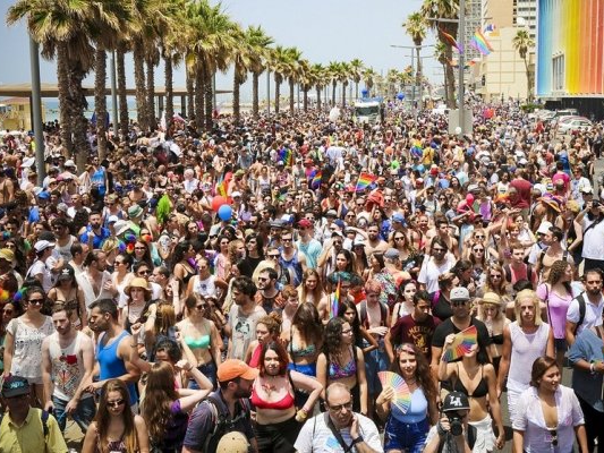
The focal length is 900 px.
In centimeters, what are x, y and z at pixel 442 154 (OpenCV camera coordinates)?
(425, -218, 2711)

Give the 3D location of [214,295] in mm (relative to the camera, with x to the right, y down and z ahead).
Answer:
(-884, 696, 9202)

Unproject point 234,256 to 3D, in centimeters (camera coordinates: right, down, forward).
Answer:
(-78, 35, 1046)

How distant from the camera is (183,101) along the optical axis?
62564 mm

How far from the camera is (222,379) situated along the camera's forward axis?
225 inches

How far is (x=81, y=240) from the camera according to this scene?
479 inches

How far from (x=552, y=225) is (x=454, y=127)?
1884cm

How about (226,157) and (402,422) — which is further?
(226,157)

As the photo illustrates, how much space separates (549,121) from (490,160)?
3560cm

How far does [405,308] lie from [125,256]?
326 cm

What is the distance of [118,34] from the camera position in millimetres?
23128

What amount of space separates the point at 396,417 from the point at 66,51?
1834 cm

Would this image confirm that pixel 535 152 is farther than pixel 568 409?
Yes

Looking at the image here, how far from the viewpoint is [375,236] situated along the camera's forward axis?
10876 mm

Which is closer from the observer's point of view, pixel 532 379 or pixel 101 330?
pixel 532 379

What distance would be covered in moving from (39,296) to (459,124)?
22.6 m

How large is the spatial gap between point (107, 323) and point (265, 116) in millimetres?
69443

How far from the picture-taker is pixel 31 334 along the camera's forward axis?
7448 mm

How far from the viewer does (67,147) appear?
963 inches

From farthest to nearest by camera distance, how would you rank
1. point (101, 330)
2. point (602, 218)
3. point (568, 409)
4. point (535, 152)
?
point (535, 152) > point (602, 218) > point (101, 330) > point (568, 409)

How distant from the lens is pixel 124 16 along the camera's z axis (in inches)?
918

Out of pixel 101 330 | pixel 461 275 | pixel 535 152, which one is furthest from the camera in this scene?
pixel 535 152

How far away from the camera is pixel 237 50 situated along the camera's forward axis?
47.8 metres
